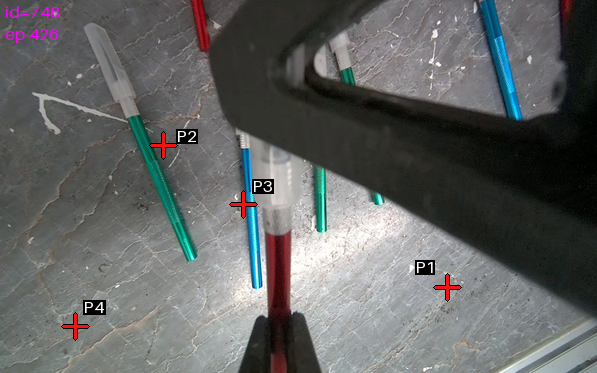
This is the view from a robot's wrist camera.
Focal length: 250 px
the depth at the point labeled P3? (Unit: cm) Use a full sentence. The distance between the camera and the point labeled P3 comes out to 18 cm.
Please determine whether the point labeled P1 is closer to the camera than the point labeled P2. No
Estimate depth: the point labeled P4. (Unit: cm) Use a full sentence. The estimated depth of the point labeled P4 from the camera is 16 cm.
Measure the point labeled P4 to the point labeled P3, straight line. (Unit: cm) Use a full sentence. The distance separating the point labeled P4 and the point labeled P3 is roughly 14 cm.
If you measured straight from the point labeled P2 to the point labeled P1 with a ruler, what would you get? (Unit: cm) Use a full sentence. The 3D distance between the point labeled P2 and the point labeled P1 comes to 25 cm.
